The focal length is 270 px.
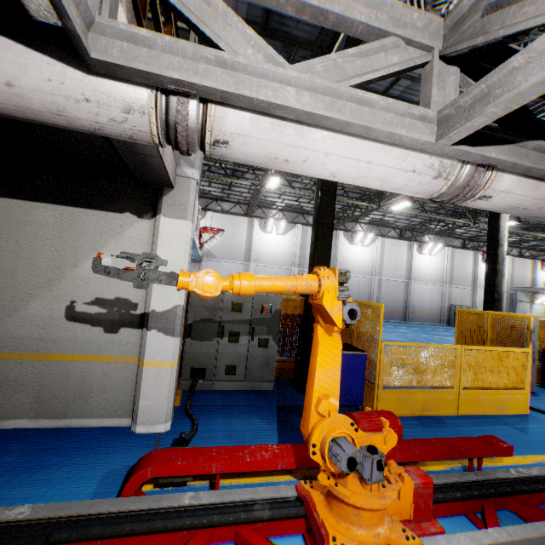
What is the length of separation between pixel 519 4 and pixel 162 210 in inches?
164

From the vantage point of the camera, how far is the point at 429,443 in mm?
3471

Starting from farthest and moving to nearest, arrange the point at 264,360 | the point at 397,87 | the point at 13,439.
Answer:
1. the point at 397,87
2. the point at 264,360
3. the point at 13,439

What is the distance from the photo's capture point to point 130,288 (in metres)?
4.34

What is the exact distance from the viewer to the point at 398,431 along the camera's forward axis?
2656 mm

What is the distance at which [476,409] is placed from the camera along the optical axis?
19.8ft

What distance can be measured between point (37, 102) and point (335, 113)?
159cm

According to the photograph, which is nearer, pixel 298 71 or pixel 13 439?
pixel 298 71

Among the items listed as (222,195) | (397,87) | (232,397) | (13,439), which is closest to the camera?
(13,439)

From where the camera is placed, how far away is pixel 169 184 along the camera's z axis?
413 cm

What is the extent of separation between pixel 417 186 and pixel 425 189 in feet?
0.28

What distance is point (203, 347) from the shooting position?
19.5ft

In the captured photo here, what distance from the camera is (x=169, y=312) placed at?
427cm

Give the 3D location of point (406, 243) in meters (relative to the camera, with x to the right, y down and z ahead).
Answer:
(13.24, -2.90, 26.89)

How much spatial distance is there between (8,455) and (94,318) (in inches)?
72.6

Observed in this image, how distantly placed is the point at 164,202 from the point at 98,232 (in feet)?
3.72

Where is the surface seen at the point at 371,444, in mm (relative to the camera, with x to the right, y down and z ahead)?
(904, 1563, 2482)

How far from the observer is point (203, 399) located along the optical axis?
5477 millimetres

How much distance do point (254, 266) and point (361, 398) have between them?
18178mm

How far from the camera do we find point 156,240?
14.0 ft

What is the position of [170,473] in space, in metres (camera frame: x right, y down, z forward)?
(-0.98, 1.93, 2.63)

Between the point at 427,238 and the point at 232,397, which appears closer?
the point at 232,397
